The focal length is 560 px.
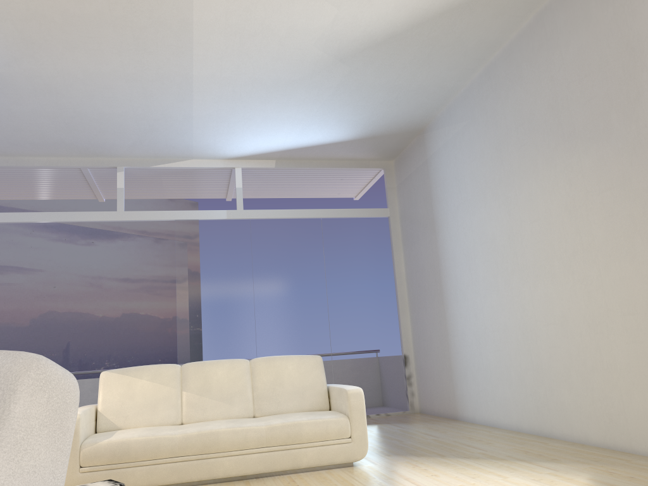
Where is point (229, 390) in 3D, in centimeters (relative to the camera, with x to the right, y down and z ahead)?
(-78, 122, 464)

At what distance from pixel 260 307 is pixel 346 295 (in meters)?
1.20

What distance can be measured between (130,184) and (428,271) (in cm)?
445

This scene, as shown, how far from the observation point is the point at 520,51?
5074 mm

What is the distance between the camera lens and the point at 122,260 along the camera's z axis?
12.8 m

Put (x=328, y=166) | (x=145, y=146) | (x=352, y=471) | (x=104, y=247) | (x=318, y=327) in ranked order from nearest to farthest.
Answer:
(x=352, y=471), (x=145, y=146), (x=318, y=327), (x=328, y=166), (x=104, y=247)

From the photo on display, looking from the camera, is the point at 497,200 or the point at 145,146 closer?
the point at 497,200

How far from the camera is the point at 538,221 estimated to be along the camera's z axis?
192 inches

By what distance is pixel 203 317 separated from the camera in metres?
7.24

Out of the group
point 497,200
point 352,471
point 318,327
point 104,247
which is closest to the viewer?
point 352,471

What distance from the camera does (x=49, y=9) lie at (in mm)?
4322

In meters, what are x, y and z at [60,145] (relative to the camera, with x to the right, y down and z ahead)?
(-3.21, -1.19, 6.84)

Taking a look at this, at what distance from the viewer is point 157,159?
7513mm

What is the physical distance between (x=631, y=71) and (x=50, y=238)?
10997 mm

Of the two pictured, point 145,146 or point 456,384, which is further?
point 145,146

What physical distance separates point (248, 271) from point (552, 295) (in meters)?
4.05

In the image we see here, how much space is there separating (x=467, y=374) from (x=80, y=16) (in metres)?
5.10

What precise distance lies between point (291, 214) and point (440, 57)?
3.14 m

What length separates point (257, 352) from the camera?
7.29 meters

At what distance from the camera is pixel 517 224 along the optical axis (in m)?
5.18

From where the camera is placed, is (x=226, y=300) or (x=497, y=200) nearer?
(x=497, y=200)

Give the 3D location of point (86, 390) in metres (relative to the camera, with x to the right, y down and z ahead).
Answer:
(-3.28, 2.03, 7.75)

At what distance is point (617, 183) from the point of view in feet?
13.0
